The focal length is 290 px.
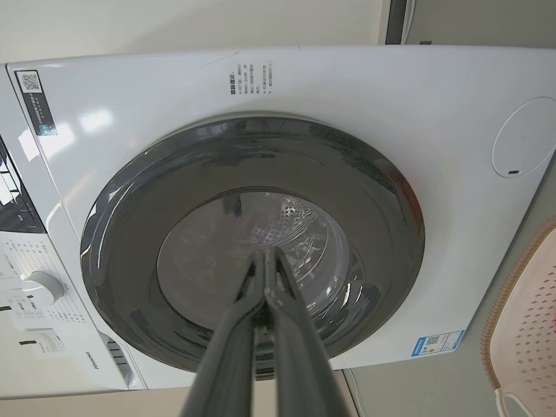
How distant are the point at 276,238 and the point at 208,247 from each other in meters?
0.105

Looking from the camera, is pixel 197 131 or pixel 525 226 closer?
pixel 197 131

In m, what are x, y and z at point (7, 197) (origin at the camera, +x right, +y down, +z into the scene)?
(-0.332, -0.013, 0.317)

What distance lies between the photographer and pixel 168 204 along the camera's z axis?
0.301 m

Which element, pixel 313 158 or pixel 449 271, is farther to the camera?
pixel 449 271

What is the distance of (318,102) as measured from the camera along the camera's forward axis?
29.3 centimetres

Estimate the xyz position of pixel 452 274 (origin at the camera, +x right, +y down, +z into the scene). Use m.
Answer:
(0.271, 0.104, 0.446)

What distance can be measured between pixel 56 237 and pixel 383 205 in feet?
1.345

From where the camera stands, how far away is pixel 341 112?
0.985 feet

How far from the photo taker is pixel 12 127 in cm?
27.5

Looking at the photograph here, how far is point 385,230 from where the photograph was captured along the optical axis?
1.127 ft

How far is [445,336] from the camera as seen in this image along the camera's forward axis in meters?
0.532

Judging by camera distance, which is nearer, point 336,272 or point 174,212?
point 174,212

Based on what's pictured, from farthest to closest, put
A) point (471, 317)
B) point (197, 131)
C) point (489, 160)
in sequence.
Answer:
1. point (471, 317)
2. point (489, 160)
3. point (197, 131)

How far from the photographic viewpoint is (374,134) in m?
0.318

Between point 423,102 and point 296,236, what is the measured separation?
0.243 m

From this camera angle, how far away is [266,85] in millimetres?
279

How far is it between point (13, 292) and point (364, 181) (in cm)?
54.6

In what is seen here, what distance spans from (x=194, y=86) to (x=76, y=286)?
1.109 ft

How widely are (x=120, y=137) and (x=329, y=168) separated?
0.737 ft

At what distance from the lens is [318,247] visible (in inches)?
17.35

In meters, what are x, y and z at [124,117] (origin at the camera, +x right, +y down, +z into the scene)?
(-0.158, -0.094, 0.281)

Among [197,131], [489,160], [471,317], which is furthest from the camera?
[471,317]
